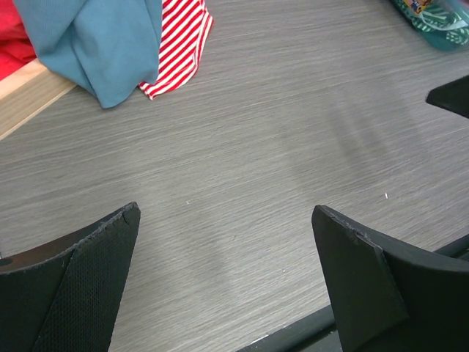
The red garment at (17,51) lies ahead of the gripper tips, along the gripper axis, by 221 millimeters.
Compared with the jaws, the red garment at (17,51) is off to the left.
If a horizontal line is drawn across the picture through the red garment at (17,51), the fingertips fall below it.
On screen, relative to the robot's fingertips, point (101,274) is lower.
